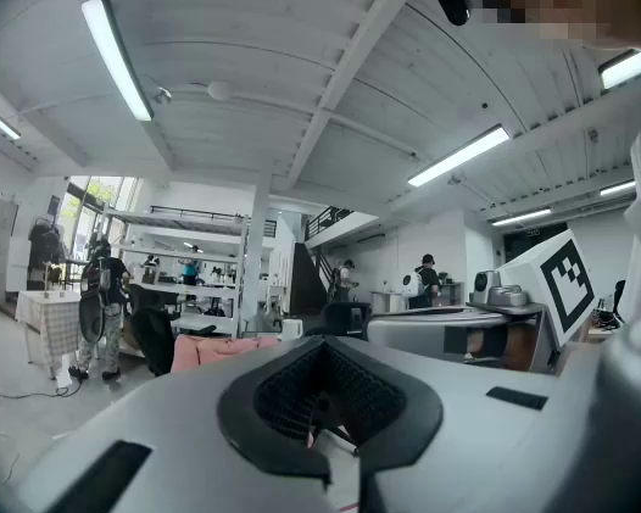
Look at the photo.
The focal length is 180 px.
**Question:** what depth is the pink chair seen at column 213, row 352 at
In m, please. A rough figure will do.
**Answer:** Around 1.0 meters.

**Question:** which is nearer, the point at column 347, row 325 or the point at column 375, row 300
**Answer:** The point at column 347, row 325.

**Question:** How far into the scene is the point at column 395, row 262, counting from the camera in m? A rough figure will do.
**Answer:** Around 5.0 meters.

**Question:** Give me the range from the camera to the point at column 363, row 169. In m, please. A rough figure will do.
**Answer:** Around 2.7 meters.

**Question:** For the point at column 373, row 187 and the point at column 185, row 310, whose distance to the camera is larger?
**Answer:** The point at column 373, row 187.

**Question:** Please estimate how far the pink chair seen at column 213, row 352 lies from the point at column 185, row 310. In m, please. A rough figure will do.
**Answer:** Around 2.1 meters.

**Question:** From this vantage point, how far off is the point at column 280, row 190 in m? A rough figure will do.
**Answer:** Around 3.0 meters.

